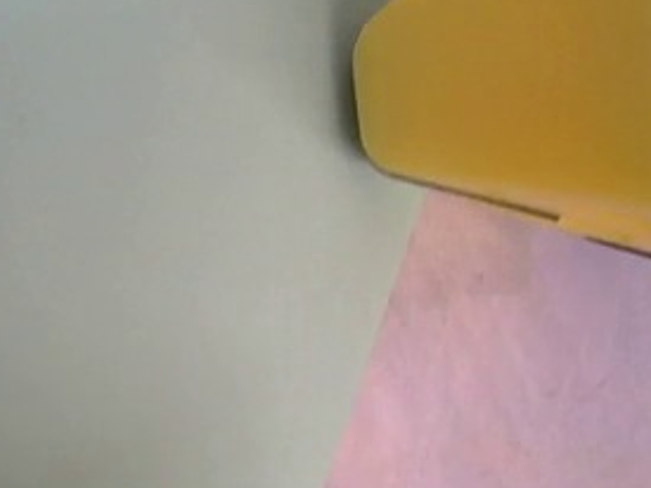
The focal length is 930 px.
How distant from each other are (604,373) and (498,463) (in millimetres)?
30

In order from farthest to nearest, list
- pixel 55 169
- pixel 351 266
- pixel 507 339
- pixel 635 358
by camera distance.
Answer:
1. pixel 635 358
2. pixel 507 339
3. pixel 351 266
4. pixel 55 169

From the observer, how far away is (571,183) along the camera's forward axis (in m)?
0.08

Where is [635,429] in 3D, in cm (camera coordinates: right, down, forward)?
(5.1, 3.1, 15.2)

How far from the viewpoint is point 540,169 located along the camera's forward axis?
8.6cm

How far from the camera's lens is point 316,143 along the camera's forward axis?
10.1 cm

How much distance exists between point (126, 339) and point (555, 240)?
0.238ft

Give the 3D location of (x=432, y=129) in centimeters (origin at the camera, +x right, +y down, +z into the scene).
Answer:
(1.0, -1.1, 9.5)

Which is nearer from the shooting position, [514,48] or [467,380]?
[514,48]

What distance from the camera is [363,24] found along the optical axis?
107 millimetres

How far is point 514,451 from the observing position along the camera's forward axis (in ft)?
0.42

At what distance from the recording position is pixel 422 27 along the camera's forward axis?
95 mm

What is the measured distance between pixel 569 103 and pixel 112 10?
0.04m

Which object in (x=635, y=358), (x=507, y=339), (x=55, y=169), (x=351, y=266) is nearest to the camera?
(x=55, y=169)

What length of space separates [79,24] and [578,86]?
0.04m

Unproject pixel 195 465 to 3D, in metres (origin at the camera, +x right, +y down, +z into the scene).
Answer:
(-0.013, 0.021, 0.088)

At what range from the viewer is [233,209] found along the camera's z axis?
0.09 meters

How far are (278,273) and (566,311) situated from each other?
2.26 inches

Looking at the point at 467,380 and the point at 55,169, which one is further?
the point at 467,380

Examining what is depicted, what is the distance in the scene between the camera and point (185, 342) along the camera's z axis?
0.287 ft

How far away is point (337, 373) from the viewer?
0.336 feet

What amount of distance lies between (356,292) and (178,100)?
0.03m

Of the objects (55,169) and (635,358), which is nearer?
(55,169)
